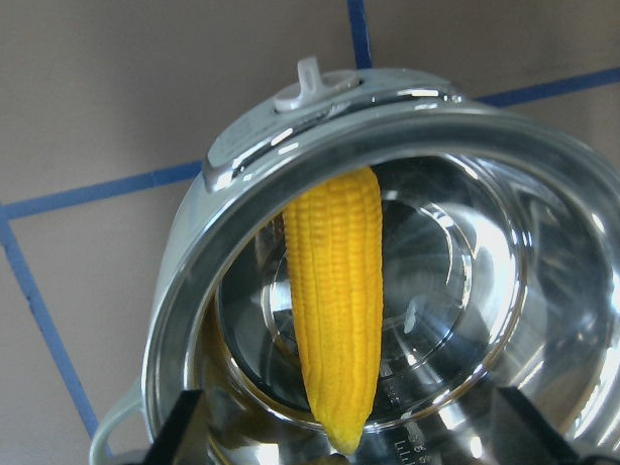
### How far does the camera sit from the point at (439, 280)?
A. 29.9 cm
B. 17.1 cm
A

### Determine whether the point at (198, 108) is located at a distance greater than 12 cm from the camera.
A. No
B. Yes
B

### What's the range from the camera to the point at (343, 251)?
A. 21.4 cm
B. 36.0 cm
A

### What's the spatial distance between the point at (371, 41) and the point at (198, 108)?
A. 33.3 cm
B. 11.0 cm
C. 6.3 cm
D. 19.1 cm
B

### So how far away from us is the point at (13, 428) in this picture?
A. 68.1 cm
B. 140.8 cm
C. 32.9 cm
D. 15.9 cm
C

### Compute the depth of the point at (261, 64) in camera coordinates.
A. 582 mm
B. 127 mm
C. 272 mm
C

